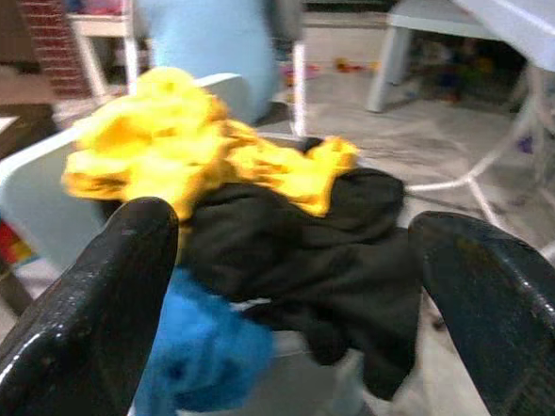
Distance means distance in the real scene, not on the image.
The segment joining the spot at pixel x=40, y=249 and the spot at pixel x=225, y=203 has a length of 269 millimeters.
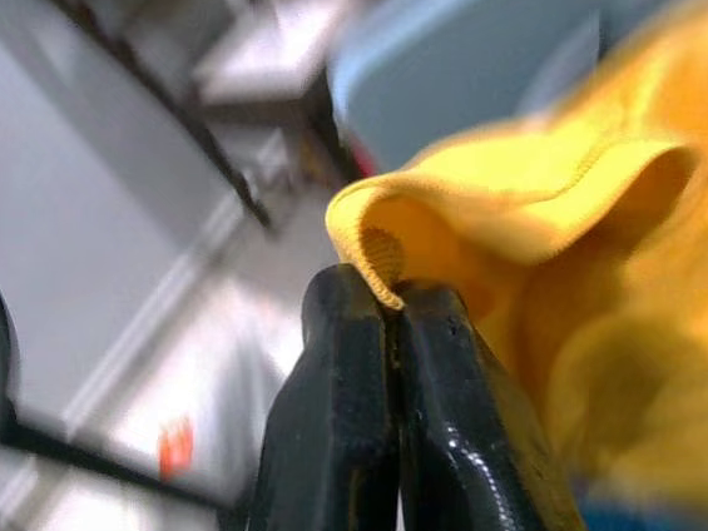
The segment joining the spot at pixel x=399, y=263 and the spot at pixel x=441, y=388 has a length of 27 millimeters.
